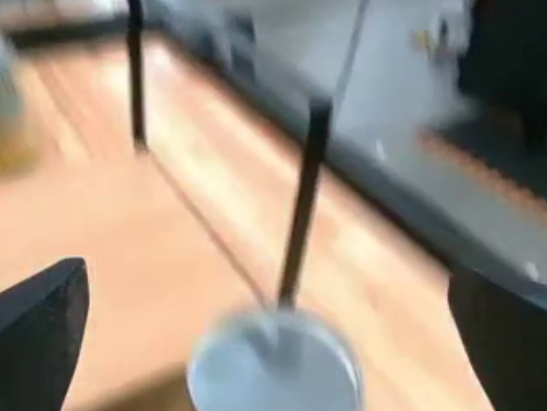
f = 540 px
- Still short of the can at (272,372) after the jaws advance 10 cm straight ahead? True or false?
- False.
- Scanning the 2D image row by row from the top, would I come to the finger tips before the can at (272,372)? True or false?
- True.
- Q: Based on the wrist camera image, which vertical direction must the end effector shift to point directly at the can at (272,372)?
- Go down to aim at the can at (272,372).
